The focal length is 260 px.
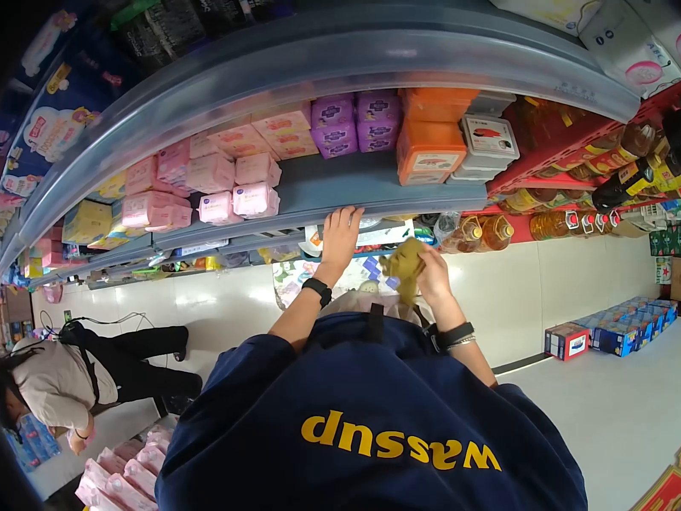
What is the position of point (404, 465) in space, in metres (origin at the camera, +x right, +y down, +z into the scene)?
(0.051, 0.182, 0.168)

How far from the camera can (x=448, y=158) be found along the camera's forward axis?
40.6 cm

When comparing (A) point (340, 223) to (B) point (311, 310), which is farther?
(A) point (340, 223)

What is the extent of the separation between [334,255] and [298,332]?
17.6cm

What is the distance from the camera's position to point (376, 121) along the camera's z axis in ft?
1.411

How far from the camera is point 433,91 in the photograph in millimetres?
354

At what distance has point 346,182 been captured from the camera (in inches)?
22.16

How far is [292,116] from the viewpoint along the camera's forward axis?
386 mm

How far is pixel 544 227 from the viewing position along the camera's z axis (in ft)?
3.631

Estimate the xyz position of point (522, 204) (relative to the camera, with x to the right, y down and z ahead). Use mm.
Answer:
(619, -184, 734)

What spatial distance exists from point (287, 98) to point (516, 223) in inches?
64.62

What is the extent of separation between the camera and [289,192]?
1.912 feet

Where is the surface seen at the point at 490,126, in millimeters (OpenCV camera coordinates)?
(260, -234, 369)

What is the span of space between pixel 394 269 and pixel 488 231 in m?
0.872

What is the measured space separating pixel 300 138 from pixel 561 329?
5.765 feet

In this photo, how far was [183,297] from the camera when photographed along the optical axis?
5.072 ft

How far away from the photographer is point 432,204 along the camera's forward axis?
0.549 metres

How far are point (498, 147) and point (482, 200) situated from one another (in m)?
0.208

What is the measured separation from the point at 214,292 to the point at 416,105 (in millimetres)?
1626
